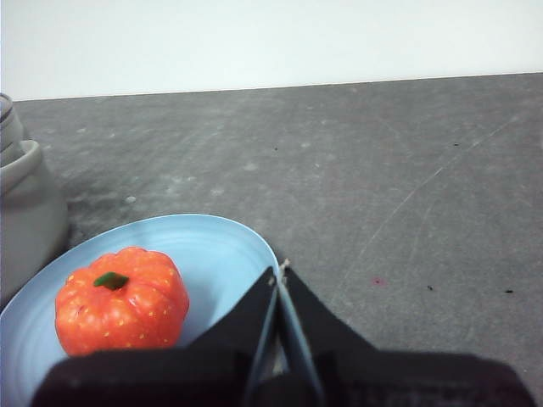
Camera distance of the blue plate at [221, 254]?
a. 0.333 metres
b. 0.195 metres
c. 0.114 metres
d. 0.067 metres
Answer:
a
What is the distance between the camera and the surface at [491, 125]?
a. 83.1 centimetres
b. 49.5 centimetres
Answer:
b
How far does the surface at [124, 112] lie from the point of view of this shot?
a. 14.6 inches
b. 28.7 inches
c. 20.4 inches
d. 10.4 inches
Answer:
b
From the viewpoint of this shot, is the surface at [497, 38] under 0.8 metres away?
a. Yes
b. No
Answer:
a
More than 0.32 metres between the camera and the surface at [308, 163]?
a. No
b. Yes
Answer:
b
